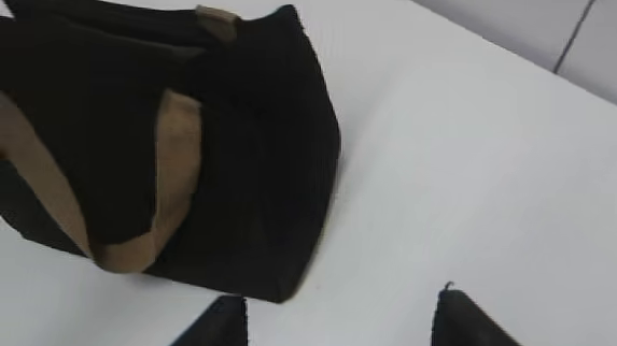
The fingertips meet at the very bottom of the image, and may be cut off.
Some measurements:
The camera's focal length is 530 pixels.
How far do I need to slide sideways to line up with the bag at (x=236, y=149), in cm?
Should be 5.8 centimeters left.
